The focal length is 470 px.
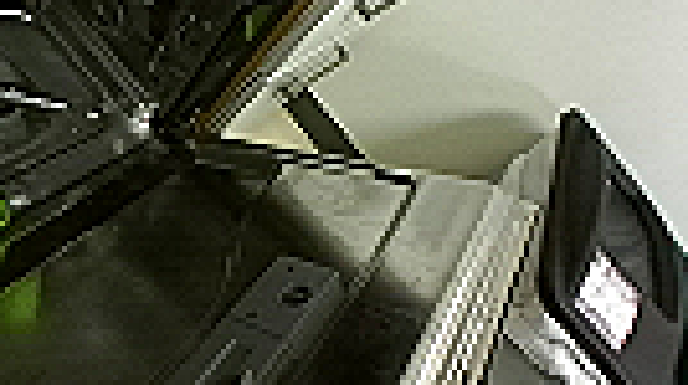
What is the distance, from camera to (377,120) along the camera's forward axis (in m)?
1.44

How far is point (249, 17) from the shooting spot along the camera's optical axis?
74.1 centimetres

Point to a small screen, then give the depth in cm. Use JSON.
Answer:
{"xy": [608, 295], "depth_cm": 69.8}

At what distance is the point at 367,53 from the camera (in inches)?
52.87

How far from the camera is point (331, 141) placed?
1.56m

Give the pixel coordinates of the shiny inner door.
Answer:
(274, 248)

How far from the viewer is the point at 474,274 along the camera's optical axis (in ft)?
1.61

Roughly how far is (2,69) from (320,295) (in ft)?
2.48

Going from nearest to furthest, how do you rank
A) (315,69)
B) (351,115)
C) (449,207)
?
(449,207) < (315,69) < (351,115)

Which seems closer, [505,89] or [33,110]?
[33,110]

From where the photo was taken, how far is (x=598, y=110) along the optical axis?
1.10 meters

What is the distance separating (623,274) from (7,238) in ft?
3.06

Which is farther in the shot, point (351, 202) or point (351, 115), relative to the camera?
point (351, 115)

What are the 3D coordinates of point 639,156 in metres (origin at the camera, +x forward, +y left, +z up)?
(1.106, -0.673, 0.082)

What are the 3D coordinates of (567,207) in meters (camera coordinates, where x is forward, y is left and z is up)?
(0.773, -0.359, -0.025)

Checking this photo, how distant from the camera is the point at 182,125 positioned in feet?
3.07

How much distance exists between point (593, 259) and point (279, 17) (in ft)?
1.94

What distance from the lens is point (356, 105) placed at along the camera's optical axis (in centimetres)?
144.6

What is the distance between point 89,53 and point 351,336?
80.3 centimetres
